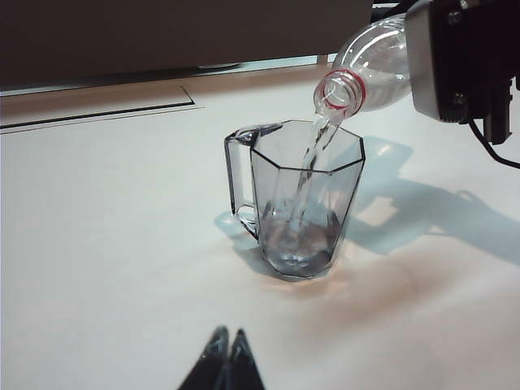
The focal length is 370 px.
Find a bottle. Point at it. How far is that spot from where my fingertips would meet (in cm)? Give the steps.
Where the fingertips would meet: at (230, 343), depth ≈ 9.5 cm
Bottle: at (369, 77), depth ≈ 25.9 cm
Forward = object depth - fingertip depth = 25.9 - 9.5 = 16.4 cm
Right of the fingertips ≈ 8.1 cm
Down from the fingertips ≈ -12.1 cm
Total distance = √(forward² + right² + down²) = √(16.4² + 8.1² + (-12.1)²) = 21.9 cm
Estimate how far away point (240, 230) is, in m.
0.337
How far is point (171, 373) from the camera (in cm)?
22.7
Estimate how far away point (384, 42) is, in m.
0.258
